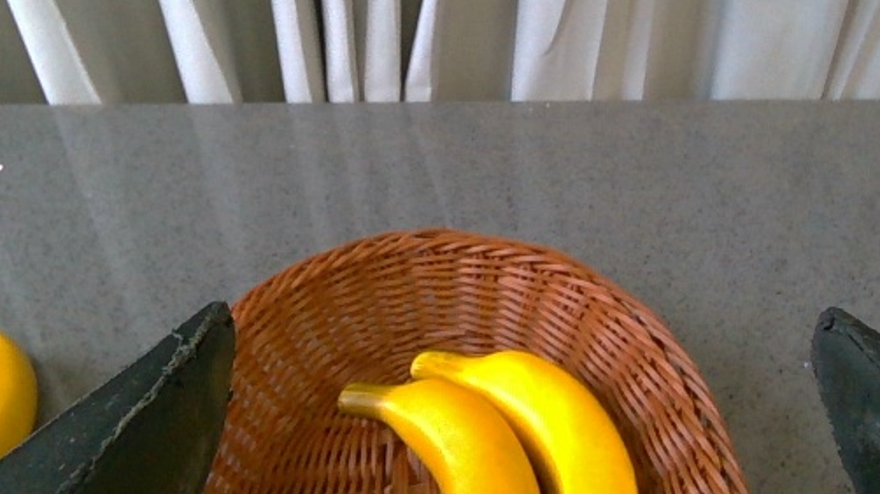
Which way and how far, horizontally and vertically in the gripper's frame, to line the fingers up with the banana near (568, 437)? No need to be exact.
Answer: The in-plane displacement from the gripper axis to the banana near (568, 437) amounts to 0.03 metres to the right and 0.17 metres down.
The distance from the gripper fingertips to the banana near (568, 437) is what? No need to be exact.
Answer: The fingertips are 0.20 metres from the banana near (568, 437).
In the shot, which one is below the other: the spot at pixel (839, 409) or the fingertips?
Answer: In the shot, the spot at pixel (839, 409) is below the fingertips.
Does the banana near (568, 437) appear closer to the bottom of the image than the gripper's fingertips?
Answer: Yes.
